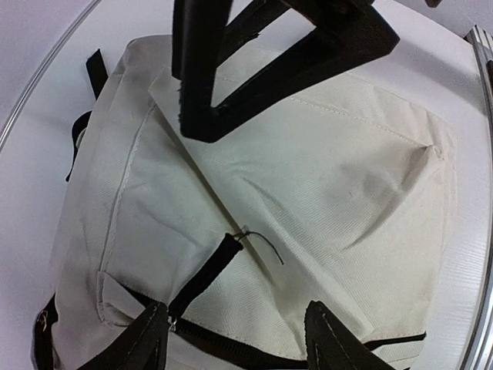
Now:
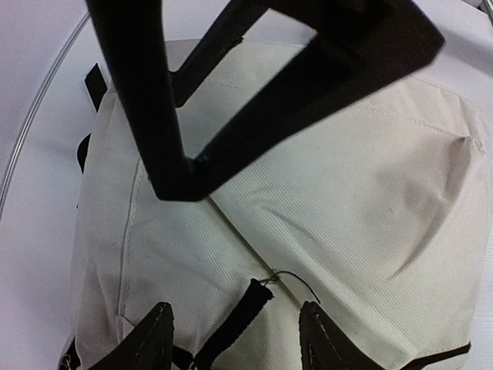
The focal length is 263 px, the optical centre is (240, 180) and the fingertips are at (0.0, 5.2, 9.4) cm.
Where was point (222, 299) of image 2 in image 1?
[197, 253]
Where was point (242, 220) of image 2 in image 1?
[222, 186]
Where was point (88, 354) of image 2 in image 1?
[66, 309]
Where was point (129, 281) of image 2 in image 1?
[114, 239]
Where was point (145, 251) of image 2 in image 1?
[133, 210]
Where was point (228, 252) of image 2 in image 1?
[206, 213]
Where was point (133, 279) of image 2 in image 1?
[119, 237]
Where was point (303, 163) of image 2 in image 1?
[277, 146]
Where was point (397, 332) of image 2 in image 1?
[353, 302]
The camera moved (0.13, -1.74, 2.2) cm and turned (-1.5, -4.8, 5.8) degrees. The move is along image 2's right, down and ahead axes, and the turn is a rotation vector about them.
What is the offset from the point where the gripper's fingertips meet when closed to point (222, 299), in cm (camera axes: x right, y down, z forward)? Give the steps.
Match in image 1: (197, 253)
Lens distortion: too large to triangulate
Depth ≈ 10.7 cm
Right of the camera ≈ -0.8 cm
Down from the camera ≈ 5.2 cm
Offset = (right, down, depth) − fingertips = (-0.8, 5.2, 10.7) − (0.0, 5.2, 9.4) = (-0.8, 0.0, 1.3) cm
Between the fingers? maybe
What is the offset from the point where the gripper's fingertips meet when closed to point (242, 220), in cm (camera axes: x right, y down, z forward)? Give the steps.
Match in image 1: (222, 186)
Lens distortion: small
Corrected for the turn = (222, 186) rotated by (1.5, 4.8, -5.8) degrees = (244, 180)
Shift in y = 180 − 220 = -40 px
Pixels from centre = 180 − 180 = 0 px
Depth = (focal length × move down − pixels from centre × move ahead) ÷ shift = (263 × (-1.74) − 0 × 2.2) ÷ (-40) = (-457.62 − 0) ÷ (-40) = -457.62 ÷ (-40) = 11.4 cm
Right of the camera = (x − centre x) × depth ÷ focal length = (242 − 240) × 11.4 ÷ 263 = 0.1 cm
Down from the camera = (y − centre y) × depth ÷ focal length = (220 − 180) × 11.4 ÷ 263 = 1.7 cm
Offset = (right, down, depth) − fingertips = (0.1, 1.7, 11.4) − (0.0, 5.2, 9.4) = (0.1, -3.5, 2.0) cm
Between the fingers? no
